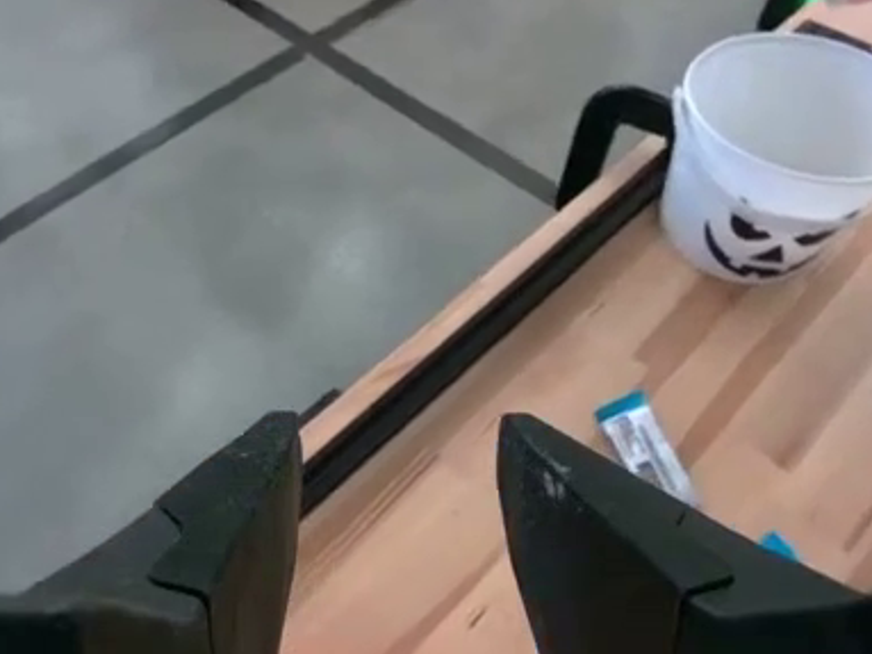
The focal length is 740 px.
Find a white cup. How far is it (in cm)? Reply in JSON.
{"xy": [807, 126], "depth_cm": 51.3}
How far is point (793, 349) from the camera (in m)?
0.489
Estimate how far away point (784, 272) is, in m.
0.503
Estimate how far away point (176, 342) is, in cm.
156.9
